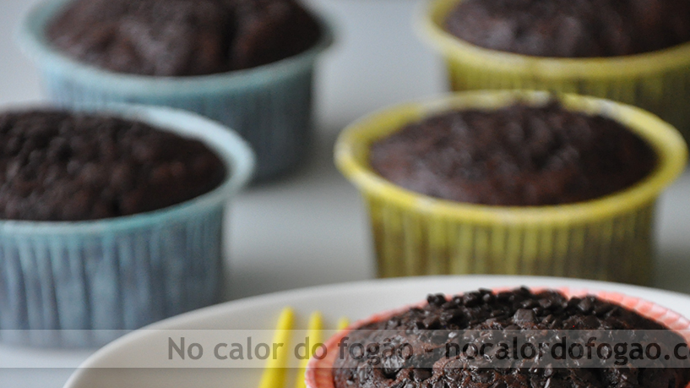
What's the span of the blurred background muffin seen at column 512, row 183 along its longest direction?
It measures roughly 8.2 cm.
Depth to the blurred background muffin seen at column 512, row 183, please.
Depth: 44.6 cm.
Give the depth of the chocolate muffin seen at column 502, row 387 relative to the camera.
Around 31.4 cm.
